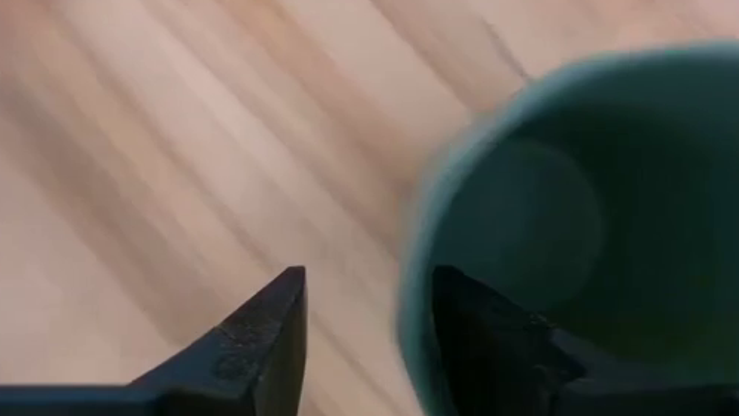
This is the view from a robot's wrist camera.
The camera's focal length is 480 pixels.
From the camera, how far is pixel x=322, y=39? 6.9 inches
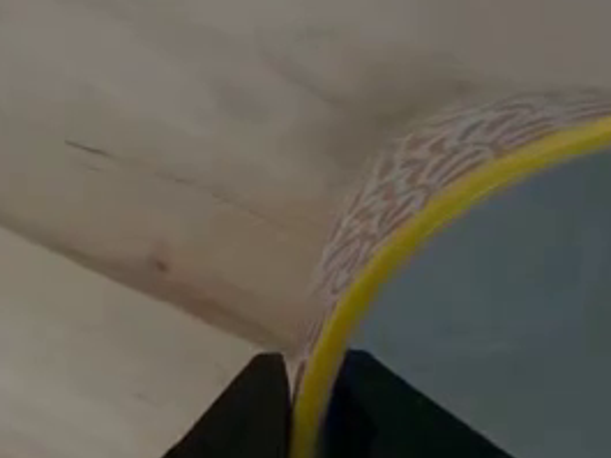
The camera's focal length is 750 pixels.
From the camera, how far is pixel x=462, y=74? 7.2 inches
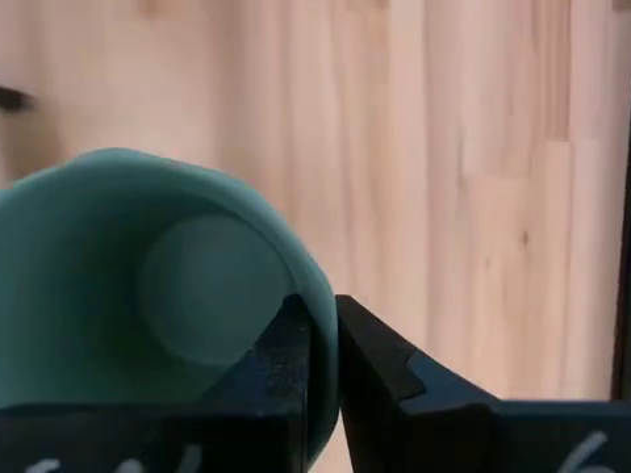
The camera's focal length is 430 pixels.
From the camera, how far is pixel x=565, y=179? 11.8 inches
